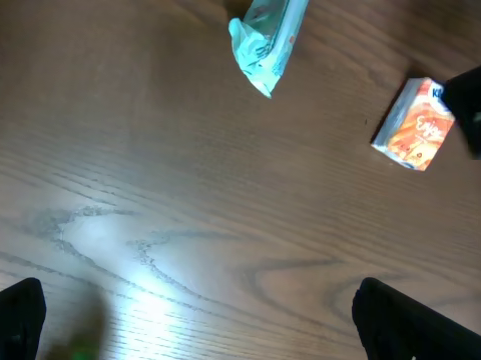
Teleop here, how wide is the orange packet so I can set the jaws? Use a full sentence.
From the image, the width of the orange packet is estimated at 5.6 centimeters.

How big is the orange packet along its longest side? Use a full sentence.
Physically, the orange packet is about 7.8 centimeters in length.

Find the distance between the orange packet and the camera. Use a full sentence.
Looking through the camera, the orange packet is about 30.1 centimeters away.

